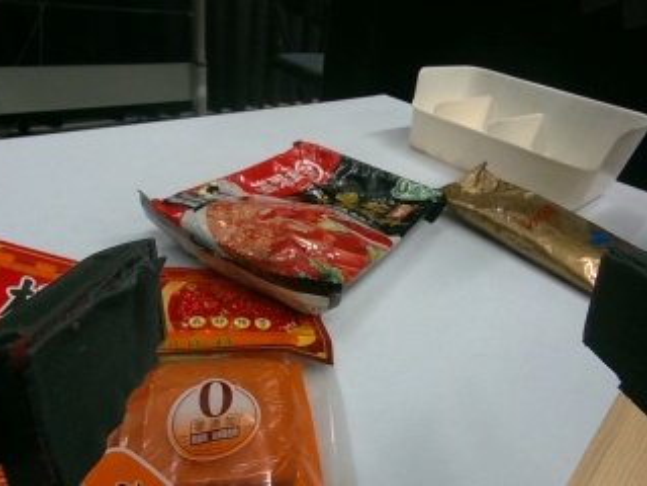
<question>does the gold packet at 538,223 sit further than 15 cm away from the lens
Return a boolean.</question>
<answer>True</answer>
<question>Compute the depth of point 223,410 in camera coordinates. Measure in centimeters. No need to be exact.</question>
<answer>18 cm.</answer>
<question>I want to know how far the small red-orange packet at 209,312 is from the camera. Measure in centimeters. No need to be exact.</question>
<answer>24 cm.</answer>
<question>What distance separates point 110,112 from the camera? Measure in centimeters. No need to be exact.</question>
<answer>199 cm.</answer>
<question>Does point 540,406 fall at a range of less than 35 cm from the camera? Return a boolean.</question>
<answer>True</answer>
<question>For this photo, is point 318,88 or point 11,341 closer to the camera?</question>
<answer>Point 11,341.</answer>
